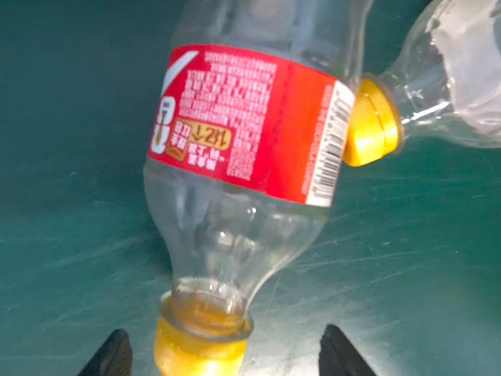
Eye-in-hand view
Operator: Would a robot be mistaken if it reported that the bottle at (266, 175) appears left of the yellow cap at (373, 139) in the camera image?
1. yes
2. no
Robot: 2. no
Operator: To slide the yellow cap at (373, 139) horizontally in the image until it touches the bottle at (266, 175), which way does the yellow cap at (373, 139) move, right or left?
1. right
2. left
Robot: 2. left
